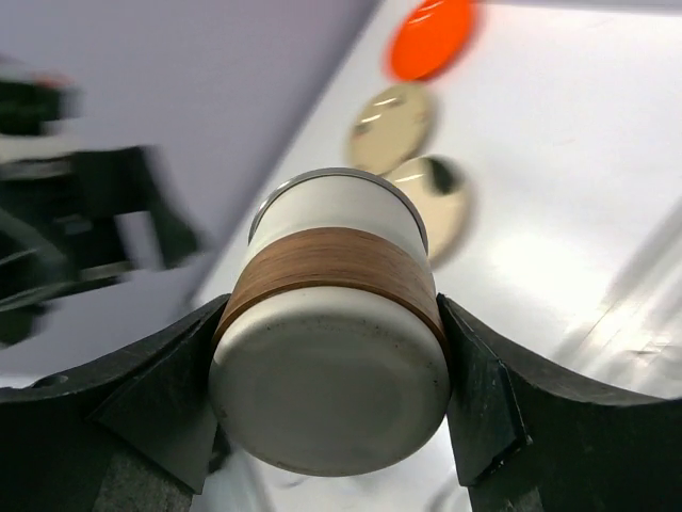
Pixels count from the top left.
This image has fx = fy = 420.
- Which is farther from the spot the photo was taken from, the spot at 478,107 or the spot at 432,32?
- The spot at 432,32 is further.
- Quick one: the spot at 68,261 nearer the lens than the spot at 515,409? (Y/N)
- N.
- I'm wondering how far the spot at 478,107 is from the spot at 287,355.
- I get 49.2 centimeters.
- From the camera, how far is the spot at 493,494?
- Maybe 8.7 centimeters.
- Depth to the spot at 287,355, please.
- Its depth is about 9.7 centimeters.
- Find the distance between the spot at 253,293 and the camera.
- I'd say 10.2 centimeters.
